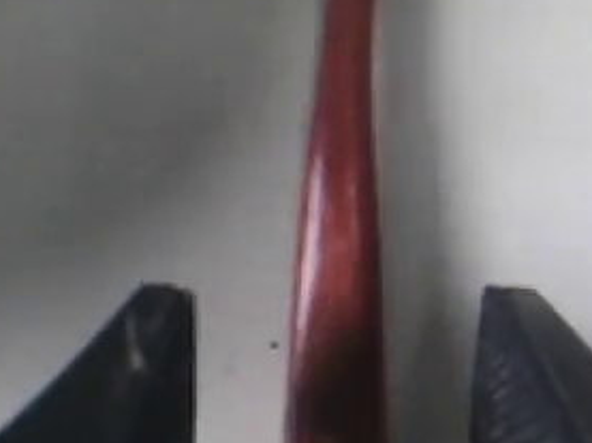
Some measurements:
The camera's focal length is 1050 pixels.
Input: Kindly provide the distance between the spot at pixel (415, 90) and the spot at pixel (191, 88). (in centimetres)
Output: 3.5
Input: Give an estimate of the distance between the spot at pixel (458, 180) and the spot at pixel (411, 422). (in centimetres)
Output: 3.5
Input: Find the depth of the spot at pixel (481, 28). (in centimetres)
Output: 15.8
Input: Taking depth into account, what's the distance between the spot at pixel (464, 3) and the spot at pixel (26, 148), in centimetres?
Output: 7.1
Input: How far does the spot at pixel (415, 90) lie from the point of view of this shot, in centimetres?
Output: 15.8
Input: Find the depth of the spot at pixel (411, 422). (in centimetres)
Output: 15.5
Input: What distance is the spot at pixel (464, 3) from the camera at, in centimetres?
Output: 15.8
